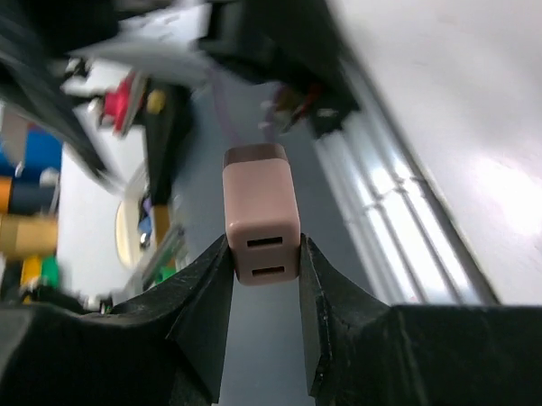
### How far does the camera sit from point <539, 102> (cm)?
24.1

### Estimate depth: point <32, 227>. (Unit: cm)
224.7

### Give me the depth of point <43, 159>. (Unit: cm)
249.6

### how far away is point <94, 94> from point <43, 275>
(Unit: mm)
1300

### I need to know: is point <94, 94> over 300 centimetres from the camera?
no

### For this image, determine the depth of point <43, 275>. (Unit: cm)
206.2

